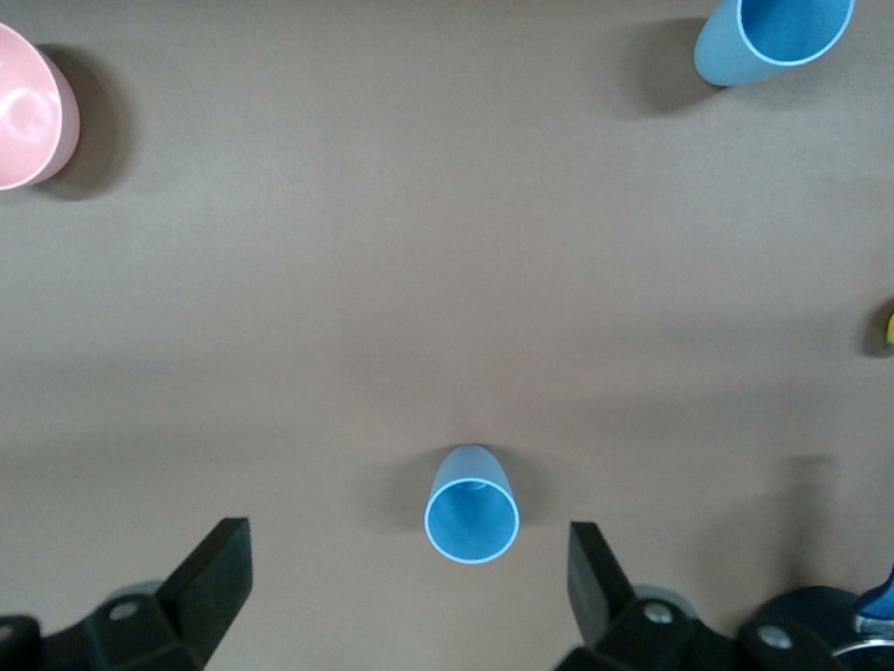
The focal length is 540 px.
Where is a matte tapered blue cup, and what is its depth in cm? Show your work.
Pixel: (731, 48)
Endpoints: (697, 42), (836, 42)
Span in the image = 836 − 697 = 139 px
Physical span ≈ 10.0 cm
Distance from the camera = focal length × physical span ÷ span in the image = 540 × 10.0 ÷ 139 = 38.8 cm
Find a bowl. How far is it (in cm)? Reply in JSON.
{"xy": [38, 108], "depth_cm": 47.9}
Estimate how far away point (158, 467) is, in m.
0.56
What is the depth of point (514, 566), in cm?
56.9
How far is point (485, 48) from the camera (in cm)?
47.0
